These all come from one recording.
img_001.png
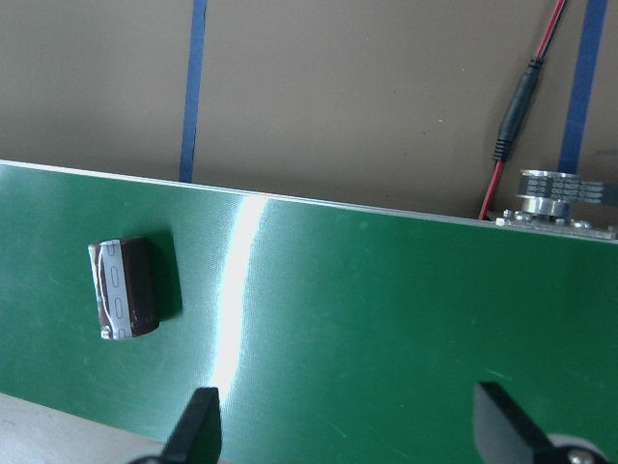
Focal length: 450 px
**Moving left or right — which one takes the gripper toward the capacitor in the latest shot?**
left

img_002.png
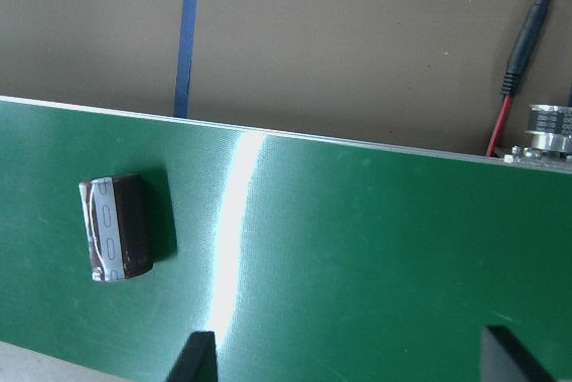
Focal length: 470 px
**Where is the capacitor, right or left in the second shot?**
left

